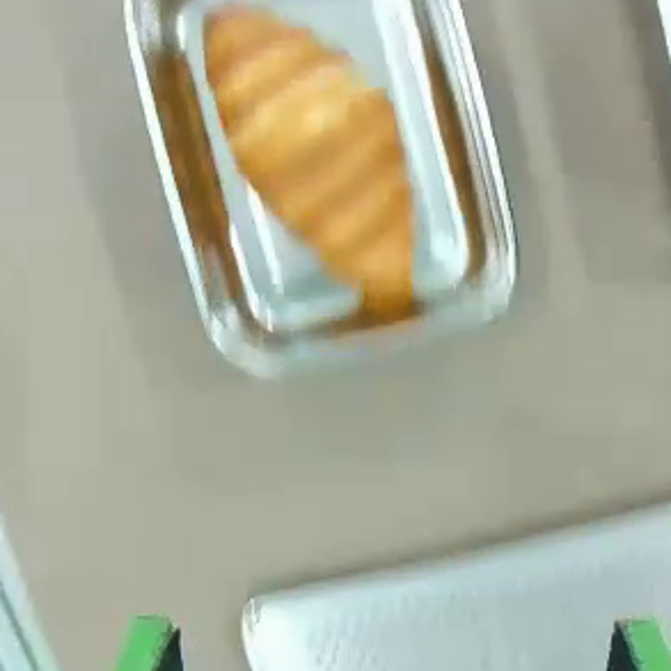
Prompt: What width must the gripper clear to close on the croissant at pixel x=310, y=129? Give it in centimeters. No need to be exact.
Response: 6 centimeters

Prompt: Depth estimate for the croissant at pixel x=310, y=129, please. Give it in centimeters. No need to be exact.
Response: 31 centimeters

